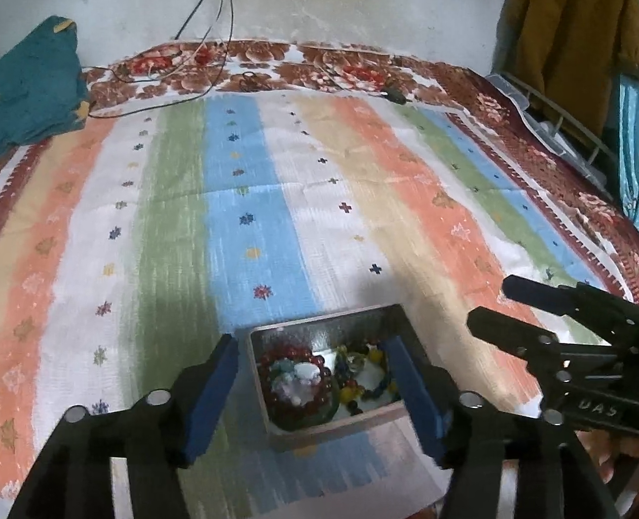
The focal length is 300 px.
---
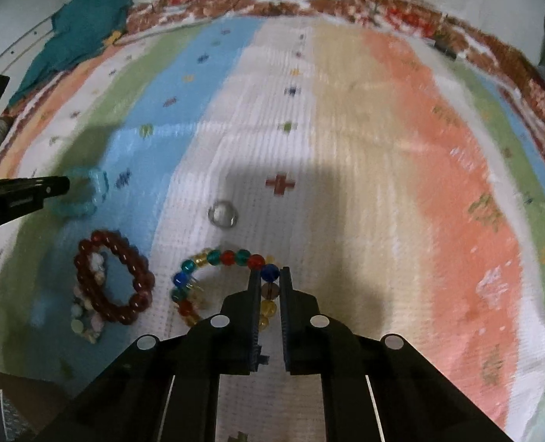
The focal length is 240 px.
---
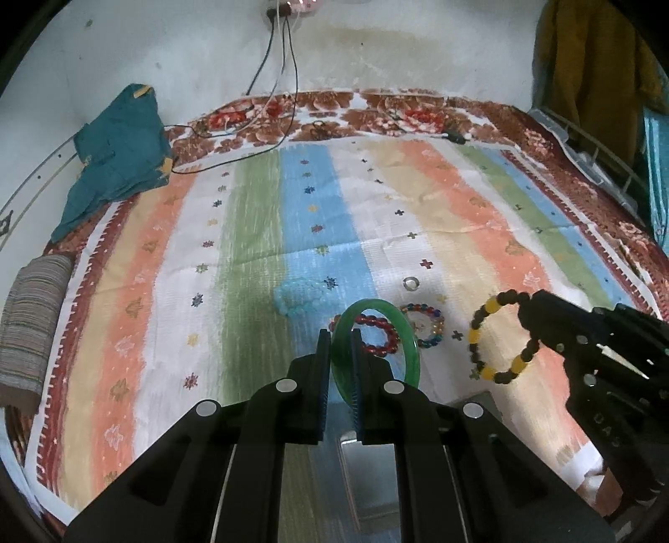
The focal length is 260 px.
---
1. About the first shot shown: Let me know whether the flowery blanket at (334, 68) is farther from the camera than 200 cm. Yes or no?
No
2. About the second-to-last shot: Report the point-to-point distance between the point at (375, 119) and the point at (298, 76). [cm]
10.7 cm
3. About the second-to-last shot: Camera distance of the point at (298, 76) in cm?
24.1 cm
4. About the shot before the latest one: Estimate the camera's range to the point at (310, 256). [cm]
14.5 cm
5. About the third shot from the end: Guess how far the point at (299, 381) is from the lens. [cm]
25.3 cm
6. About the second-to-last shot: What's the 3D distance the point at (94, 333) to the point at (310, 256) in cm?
16.2 cm
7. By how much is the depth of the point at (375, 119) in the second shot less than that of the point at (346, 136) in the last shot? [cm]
45.6 cm
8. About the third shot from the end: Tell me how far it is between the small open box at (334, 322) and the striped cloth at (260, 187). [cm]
26.5 cm
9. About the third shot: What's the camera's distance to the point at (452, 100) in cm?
80.7 cm
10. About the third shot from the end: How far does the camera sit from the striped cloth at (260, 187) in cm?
44.4 cm
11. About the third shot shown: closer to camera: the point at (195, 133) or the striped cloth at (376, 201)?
The striped cloth at (376, 201)
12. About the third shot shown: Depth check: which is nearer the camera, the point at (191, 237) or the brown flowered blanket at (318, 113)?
The point at (191, 237)
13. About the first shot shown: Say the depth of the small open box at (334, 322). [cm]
26.3 cm
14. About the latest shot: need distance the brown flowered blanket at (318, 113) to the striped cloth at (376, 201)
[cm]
50.9 cm
